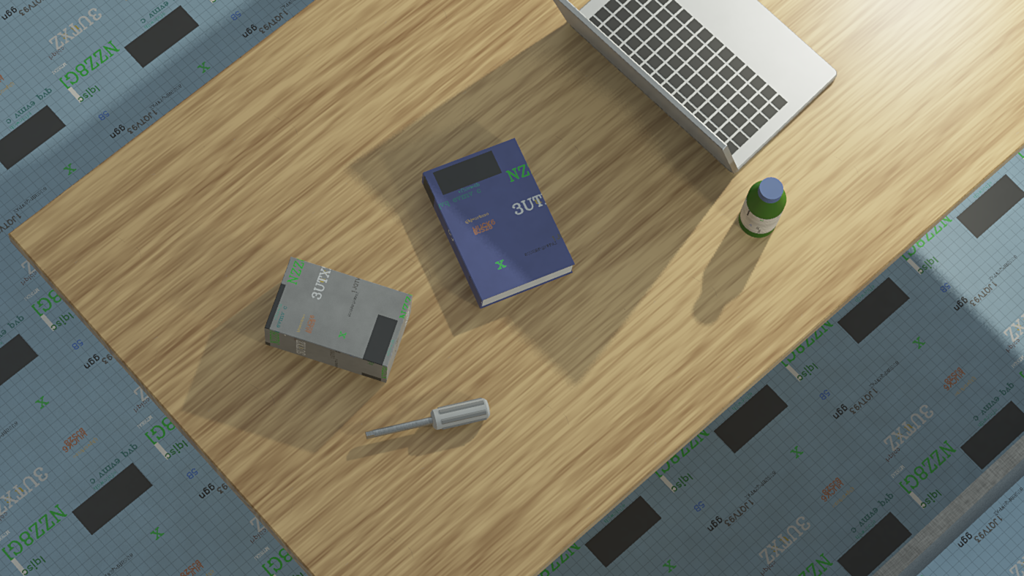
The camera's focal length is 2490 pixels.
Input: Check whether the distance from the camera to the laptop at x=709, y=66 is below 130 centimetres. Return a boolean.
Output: False
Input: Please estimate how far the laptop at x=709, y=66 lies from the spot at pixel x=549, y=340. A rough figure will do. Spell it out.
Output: Forty-four centimetres
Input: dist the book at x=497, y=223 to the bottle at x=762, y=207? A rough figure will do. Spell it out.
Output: Thirty-three centimetres
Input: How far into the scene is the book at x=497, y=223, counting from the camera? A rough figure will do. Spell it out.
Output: Three hundred thirteen centimetres
